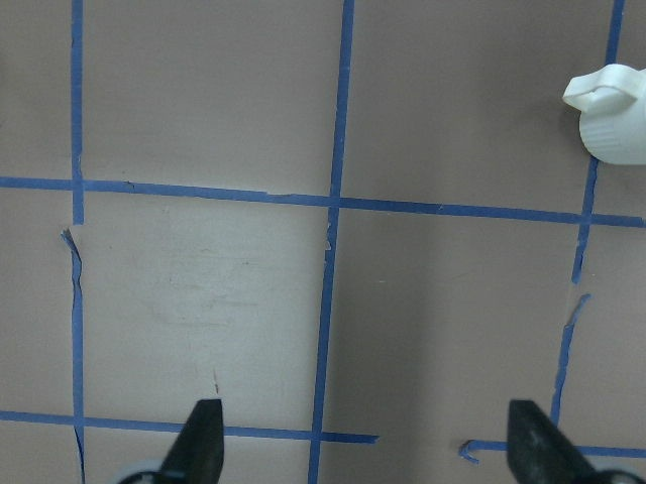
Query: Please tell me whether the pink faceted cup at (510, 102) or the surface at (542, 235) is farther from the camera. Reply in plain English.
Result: I can't answer that: there isn't a pink faceted cup in the photo.
Query: What's the distance from my viewpoint to the cup at (614, 116)? Measure in inches. No need to be exact. Reply in plain English.
Result: That's 15 inches.
Query: Is the surface at (214, 237) less than 33 inches out from the lens? Yes or no?
Result: Yes
